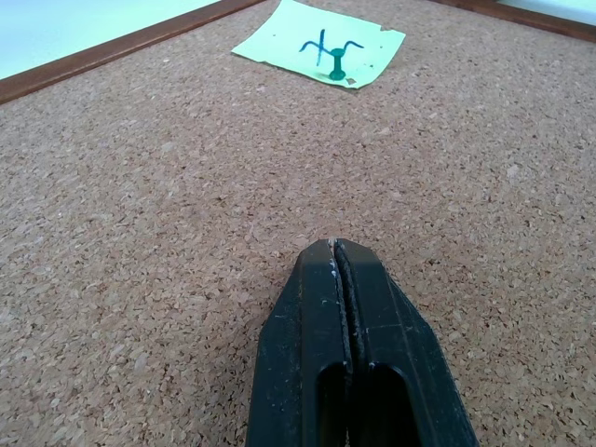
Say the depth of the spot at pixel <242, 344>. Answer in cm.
I'd estimate 9.5 centimeters.
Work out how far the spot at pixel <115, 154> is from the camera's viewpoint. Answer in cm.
Looks like 14.2 centimeters.
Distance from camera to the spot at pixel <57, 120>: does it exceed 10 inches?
no
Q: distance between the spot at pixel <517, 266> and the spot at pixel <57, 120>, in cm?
My estimate is 18.5 centimeters.
